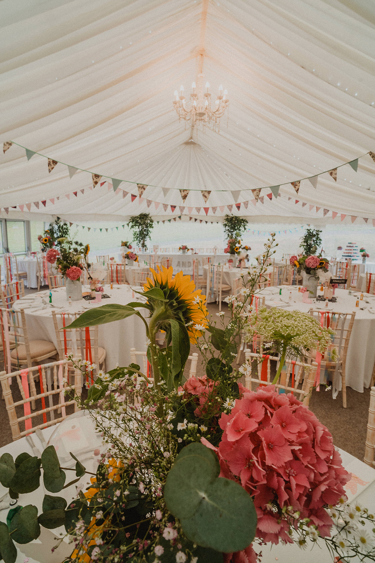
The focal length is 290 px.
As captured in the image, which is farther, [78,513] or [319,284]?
[319,284]

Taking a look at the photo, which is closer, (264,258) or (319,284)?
(264,258)

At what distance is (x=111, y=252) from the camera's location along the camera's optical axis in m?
12.7

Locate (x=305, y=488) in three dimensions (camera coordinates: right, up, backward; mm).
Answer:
(190, -331, -460)

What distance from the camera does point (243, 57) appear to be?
2.81m

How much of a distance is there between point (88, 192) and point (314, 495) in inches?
304

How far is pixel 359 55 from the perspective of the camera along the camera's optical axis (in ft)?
6.62

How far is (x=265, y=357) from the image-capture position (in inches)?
29.0

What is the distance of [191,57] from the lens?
3.21 meters

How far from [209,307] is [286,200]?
3904 mm

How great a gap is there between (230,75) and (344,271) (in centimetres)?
598

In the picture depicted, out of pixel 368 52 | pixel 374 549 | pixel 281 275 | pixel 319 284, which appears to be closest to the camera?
pixel 374 549

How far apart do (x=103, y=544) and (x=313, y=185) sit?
16.2 feet

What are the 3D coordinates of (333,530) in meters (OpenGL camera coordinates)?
(0.37, -0.63, -0.73)

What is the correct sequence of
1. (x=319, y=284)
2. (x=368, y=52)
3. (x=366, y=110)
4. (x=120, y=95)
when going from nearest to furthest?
(x=368, y=52), (x=366, y=110), (x=120, y=95), (x=319, y=284)

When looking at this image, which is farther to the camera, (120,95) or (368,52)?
(120,95)

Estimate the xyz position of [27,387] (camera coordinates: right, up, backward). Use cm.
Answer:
(-88, -58, -157)

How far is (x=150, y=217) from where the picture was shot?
10.2 meters

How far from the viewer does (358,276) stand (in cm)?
714

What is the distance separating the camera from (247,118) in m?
3.82

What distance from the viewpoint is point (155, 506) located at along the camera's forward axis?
49cm

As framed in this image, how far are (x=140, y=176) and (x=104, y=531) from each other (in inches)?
286

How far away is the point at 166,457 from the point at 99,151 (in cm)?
427
